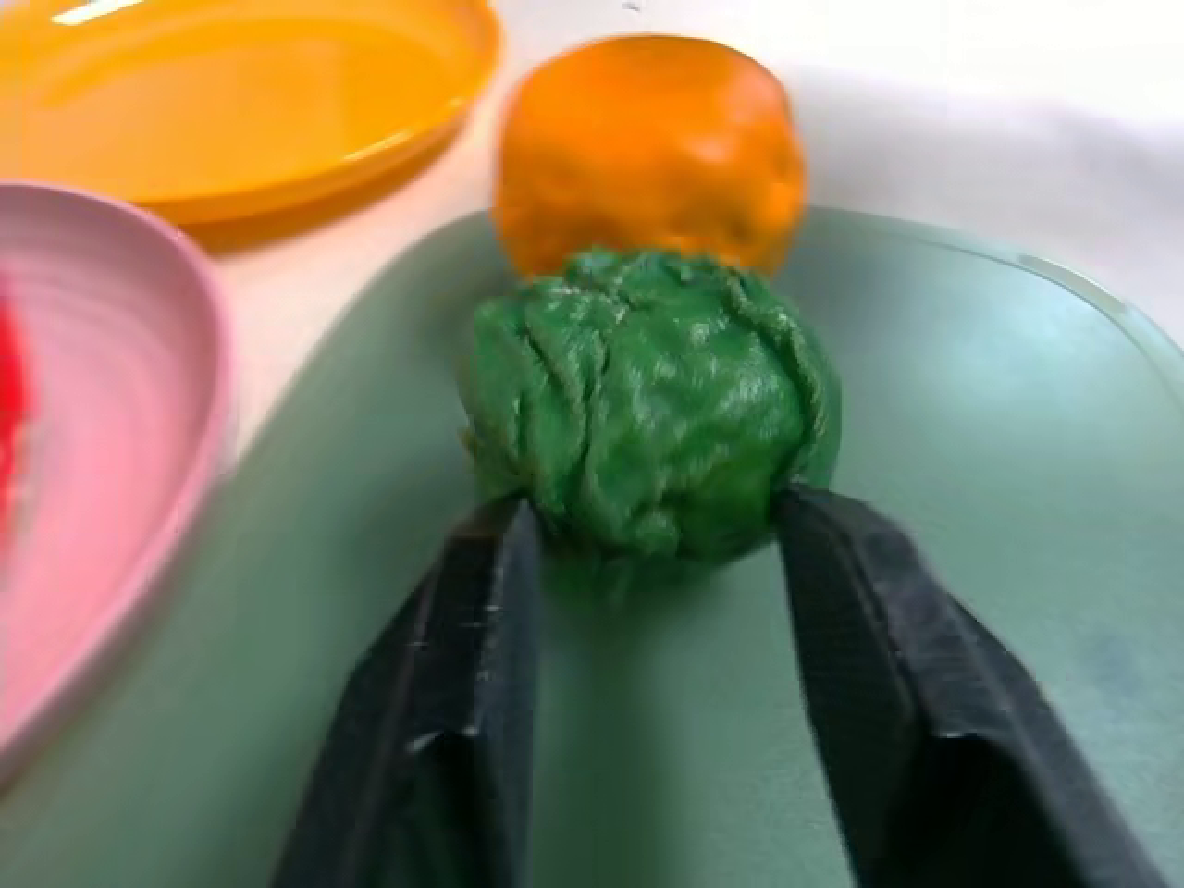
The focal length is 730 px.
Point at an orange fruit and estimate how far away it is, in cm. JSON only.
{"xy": [648, 139], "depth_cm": 14.3}
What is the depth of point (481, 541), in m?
0.08
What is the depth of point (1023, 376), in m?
0.17
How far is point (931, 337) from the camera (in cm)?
18.0
